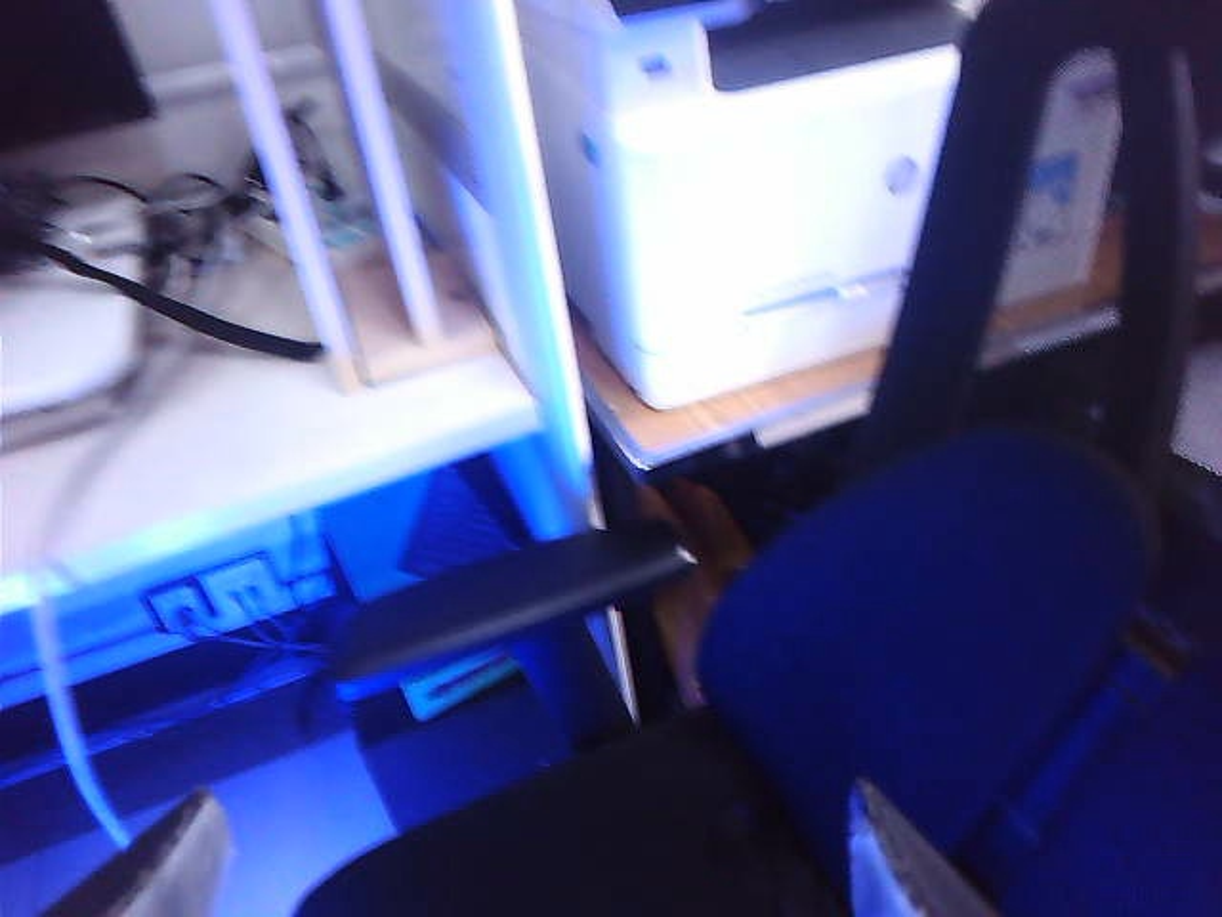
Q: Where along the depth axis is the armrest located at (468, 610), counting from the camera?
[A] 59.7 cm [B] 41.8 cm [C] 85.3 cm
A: A
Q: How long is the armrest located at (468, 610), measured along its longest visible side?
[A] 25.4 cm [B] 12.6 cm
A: A
